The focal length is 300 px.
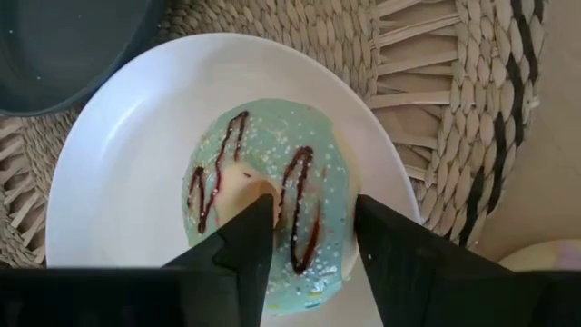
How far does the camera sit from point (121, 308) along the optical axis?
3.5 centimetres

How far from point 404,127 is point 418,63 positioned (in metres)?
0.029

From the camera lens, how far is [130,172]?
17.2 cm

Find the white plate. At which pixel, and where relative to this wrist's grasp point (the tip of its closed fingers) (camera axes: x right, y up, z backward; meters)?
(119, 154), offset (-0.111, 0.023, -0.063)

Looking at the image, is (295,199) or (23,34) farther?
(23,34)

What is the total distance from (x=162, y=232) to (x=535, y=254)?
0.591 ft

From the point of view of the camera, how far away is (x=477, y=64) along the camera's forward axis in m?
0.123

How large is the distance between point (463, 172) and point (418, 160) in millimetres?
18

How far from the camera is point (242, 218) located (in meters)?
0.082

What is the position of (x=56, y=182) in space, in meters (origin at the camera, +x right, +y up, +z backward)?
(-0.130, -0.011, -0.163)

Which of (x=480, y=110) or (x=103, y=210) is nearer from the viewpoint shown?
(x=480, y=110)

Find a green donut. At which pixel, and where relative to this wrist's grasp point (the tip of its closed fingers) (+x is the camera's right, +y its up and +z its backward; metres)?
[313,186], offset (-0.003, 0.010, 0.010)

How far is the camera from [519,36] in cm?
11.8

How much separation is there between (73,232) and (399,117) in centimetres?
18.7

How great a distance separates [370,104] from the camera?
136 mm

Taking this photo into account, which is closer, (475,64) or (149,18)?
(475,64)

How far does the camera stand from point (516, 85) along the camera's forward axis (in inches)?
4.63

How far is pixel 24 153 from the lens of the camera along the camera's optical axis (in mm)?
213

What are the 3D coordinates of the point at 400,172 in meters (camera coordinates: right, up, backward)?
(0.040, -0.004, -0.105)
